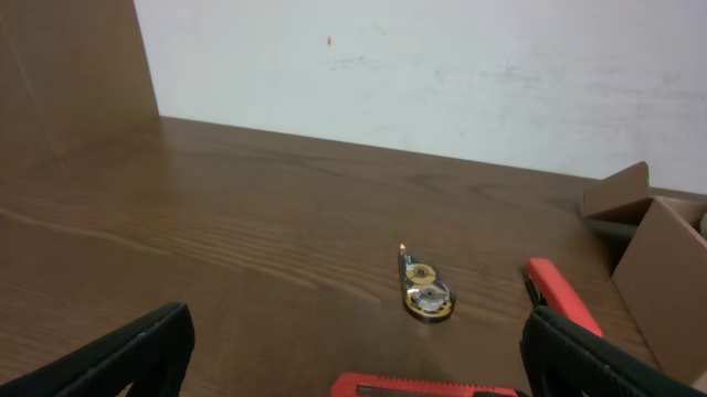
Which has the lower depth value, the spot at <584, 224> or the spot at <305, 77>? spot at <584, 224>
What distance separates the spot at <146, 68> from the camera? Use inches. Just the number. 25.9
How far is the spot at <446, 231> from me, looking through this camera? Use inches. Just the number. 16.8
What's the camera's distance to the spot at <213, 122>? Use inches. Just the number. 27.1
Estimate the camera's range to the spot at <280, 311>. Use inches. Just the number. 12.3
